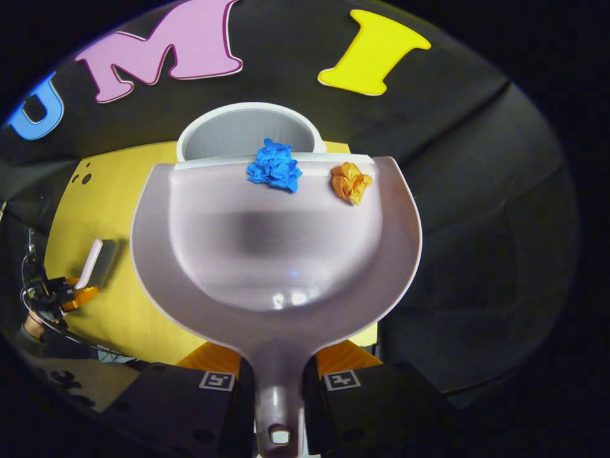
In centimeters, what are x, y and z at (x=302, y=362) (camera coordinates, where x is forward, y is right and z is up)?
(8.5, 0.2, -7.9)

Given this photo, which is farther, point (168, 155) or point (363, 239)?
point (168, 155)

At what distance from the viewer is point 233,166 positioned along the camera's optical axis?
159 millimetres

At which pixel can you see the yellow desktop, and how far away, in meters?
(111, 190), 0.385 meters

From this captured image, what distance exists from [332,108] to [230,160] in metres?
0.371

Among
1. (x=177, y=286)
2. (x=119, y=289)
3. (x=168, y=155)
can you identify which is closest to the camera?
(x=177, y=286)

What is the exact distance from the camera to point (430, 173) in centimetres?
51.1

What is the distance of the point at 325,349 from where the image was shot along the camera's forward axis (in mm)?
94

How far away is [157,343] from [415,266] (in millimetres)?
512

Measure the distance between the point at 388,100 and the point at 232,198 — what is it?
1.463ft

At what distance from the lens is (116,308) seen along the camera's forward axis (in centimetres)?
29.8

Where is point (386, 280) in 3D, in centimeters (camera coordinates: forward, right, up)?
(13.1, 5.8, -4.0)

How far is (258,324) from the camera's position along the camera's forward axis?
0.389 feet

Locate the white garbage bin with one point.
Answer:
(241, 131)

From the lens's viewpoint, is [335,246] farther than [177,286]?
Yes

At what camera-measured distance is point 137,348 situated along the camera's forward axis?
0.277m

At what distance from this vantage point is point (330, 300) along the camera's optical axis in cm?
14.1

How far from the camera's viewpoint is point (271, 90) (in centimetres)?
31.6

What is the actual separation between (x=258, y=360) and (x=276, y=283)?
69mm

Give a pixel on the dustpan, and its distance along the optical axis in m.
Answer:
(273, 254), 0.151 m
